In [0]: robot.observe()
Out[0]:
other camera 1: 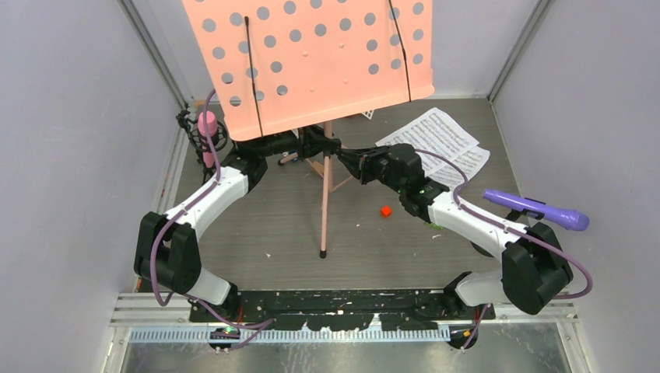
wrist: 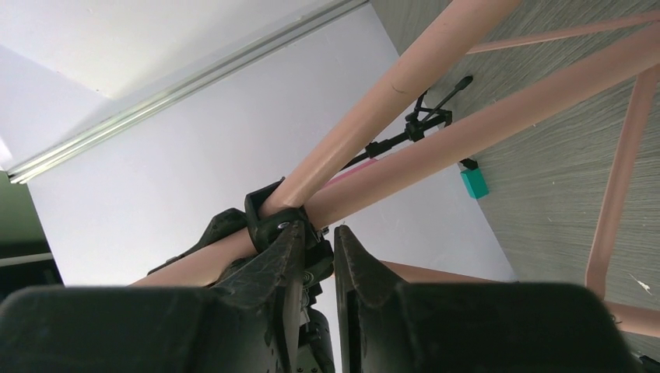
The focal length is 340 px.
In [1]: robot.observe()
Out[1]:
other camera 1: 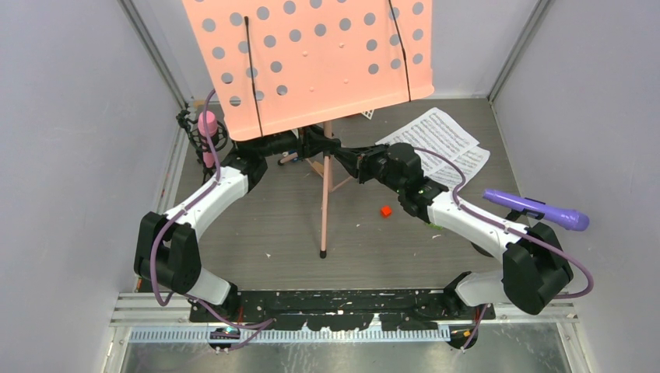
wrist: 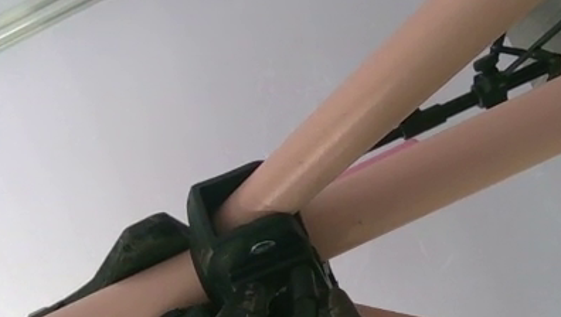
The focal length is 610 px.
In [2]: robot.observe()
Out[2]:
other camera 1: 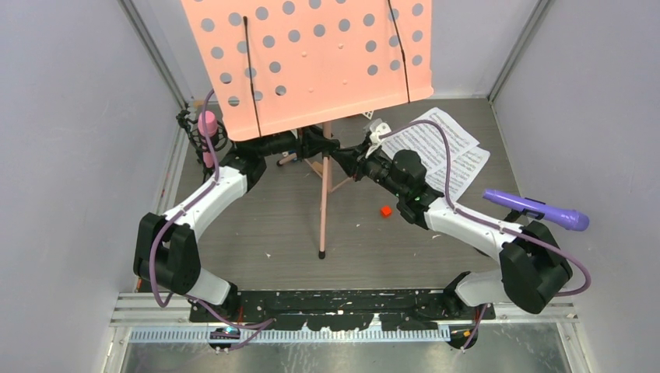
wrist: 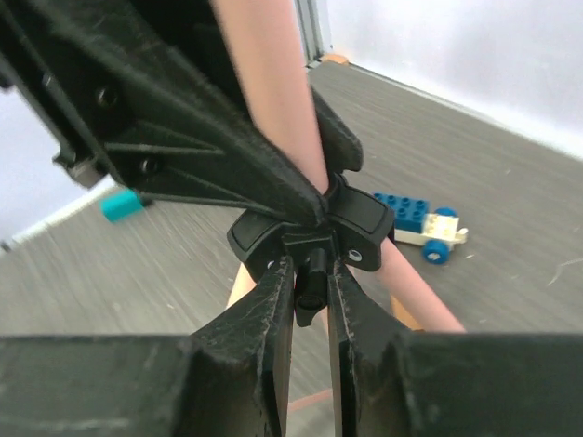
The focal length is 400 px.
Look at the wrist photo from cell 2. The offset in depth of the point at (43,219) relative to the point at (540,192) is 9 inches.
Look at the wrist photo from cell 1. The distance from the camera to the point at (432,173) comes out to 6 inches.
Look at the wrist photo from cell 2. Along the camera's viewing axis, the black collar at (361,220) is 5 inches out.
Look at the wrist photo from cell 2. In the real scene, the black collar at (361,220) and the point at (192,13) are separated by 3 inches, point to point.
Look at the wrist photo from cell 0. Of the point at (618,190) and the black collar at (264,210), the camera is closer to the black collar at (264,210).
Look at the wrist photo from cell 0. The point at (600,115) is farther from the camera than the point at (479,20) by 7 inches.
